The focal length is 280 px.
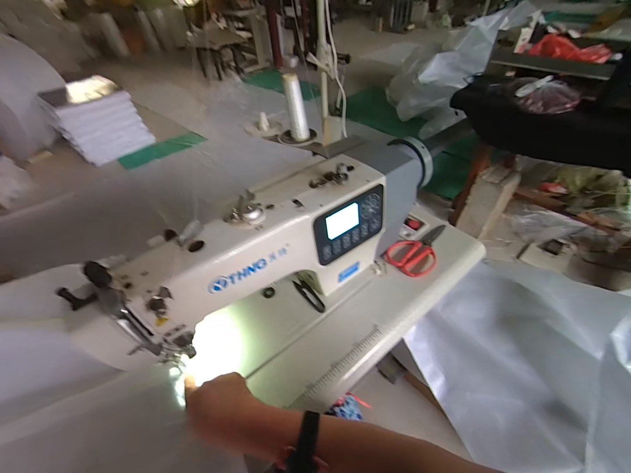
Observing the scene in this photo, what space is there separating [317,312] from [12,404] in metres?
0.462

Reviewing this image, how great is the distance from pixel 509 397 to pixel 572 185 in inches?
60.23

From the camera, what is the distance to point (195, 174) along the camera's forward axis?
2397 millimetres

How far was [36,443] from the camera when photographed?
0.377m

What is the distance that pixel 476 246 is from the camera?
615 mm

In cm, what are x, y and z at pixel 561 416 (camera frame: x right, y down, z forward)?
(50.4, 37.0, 56.5)

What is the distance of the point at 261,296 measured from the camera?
0.562 m

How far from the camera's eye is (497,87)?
120.5cm

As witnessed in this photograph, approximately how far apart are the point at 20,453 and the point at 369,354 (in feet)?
1.659

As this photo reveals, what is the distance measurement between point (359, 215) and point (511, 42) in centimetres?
139.9

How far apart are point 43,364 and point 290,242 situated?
0.426 m

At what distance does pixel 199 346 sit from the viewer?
0.492 m

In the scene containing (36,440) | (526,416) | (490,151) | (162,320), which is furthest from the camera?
(490,151)

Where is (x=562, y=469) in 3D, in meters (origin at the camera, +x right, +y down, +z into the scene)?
(0.479, 0.452, 0.534)

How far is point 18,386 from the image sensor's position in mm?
400

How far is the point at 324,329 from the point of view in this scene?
50.8cm

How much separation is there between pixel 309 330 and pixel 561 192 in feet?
6.264

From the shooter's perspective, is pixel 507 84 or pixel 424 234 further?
pixel 507 84

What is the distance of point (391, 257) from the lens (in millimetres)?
608

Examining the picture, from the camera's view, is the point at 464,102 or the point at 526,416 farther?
the point at 464,102

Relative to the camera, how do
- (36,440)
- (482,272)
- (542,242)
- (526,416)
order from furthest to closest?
(542,242), (482,272), (526,416), (36,440)

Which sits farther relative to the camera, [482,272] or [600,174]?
[600,174]

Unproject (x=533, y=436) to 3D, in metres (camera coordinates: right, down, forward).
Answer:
(0.455, 0.418, 0.576)
